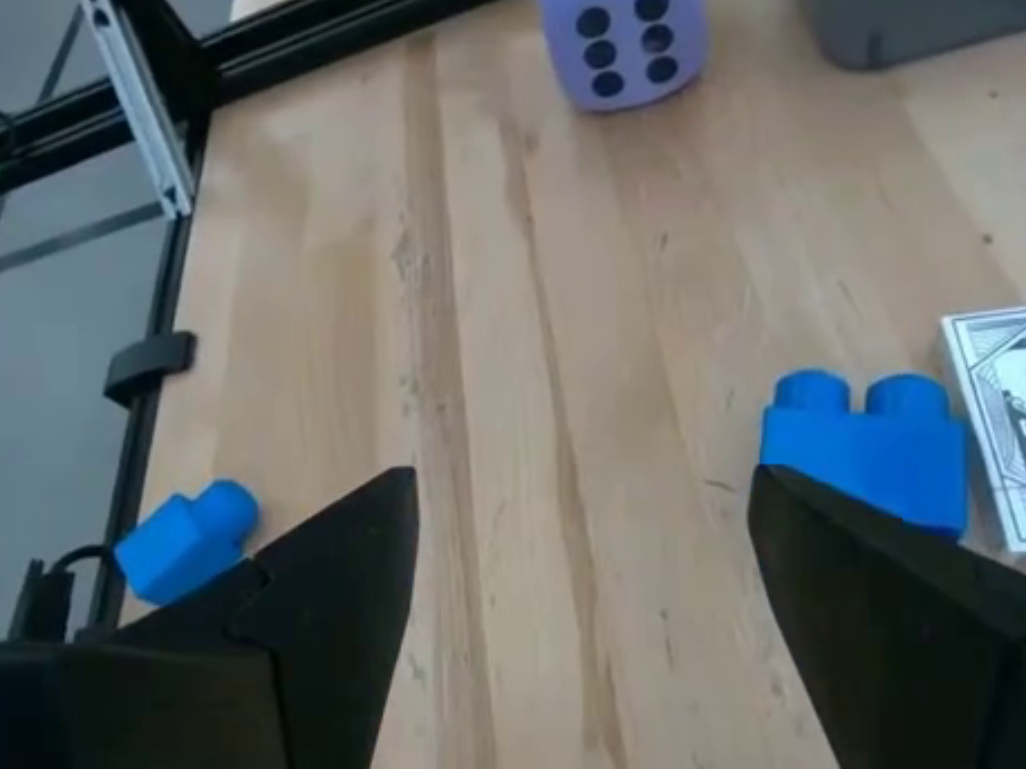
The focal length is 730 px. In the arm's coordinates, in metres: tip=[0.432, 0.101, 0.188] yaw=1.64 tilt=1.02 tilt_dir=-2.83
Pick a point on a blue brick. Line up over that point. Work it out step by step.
Blue brick: at (883, 454)
Going straight down, the gripper lands at: (732, 710)
Error right in the image ≈ 0.066 m
Error up in the image ≈ 0.069 m
Image right, in the arm's axes = (cos(yaw), sin(yaw)) = (cos(1.64), sin(1.64)) = (-0.069, 0.998)
Image up, in the arm's axes = (-sin(yaw), cos(yaw)) = (-0.998, -0.069)
Move = error right × image right + error up × image up = 0.066 × (-0.069, 0.998) + 0.069 × (-0.998, -0.069) = (-0.073, 0.061) m
Goal = tip + move = (0.432, 0.101) + (-0.073, 0.061) = (0.359, 0.162) m
Distance to move = √((-0.073)² + 0.061²) = 0.095 m
Lined up already (within 0.02 m)? 0.095 ≥ 0.02, so no
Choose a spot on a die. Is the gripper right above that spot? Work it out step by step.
Die: at (621, 7)
Going straight down, the gripper lands at: (732, 710)
Error right in the image ≈ 0.009 m (as if seen from straight overhead; perspective puts the point's pixel left of the landing spot)
Error up in the image ≈ 0.301 m
Image right, in the arm's axes = (cos(yaw), sin(yaw)) = (cos(1.64), sin(1.64)) = (-0.069, 0.998)
Image up, in the arm's axes = (-sin(yaw), cos(yaw)) = (-0.998, -0.069)
Move = error right × image right + error up × image up = 0.009 × (-0.069, 0.998) + 0.301 × (-0.998, -0.069) = (-0.301, -0.012) m
Goal = tip + move = (0.432, 0.101) + (-0.301, -0.012) = (0.131, 0.089) m
Distance to move = √((-0.301)² + (-0.012)²) = 0.301 m
Lined up (within 0.02 m)? 0.301 ≥ 0.02, so no
